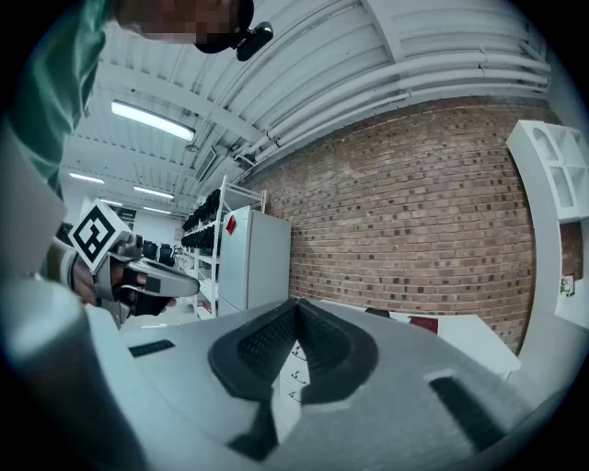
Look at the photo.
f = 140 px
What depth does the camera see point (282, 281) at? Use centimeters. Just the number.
133.6
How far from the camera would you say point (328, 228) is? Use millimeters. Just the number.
1283
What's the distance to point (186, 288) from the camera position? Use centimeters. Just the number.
14.8
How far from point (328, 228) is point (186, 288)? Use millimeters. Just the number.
1221
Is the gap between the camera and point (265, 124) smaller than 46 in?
no
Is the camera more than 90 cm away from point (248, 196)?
yes
